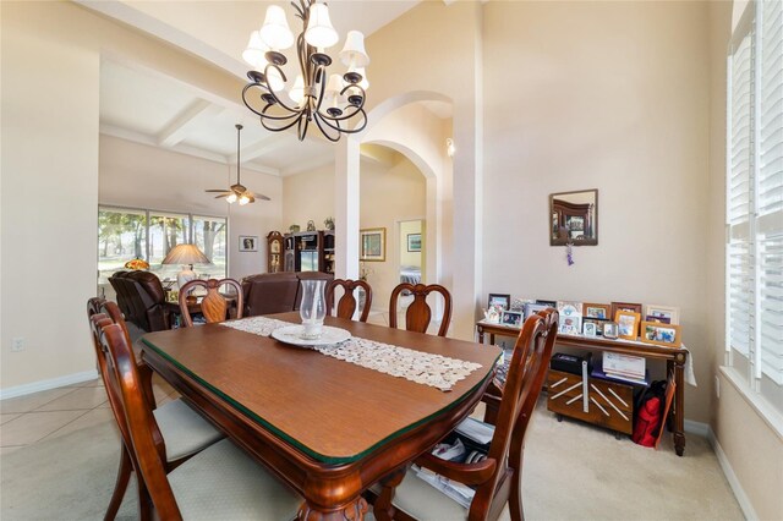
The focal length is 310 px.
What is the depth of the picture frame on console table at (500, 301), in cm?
281.6
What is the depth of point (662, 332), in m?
2.08
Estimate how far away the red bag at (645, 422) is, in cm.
202.3
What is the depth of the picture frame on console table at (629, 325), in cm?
218.2
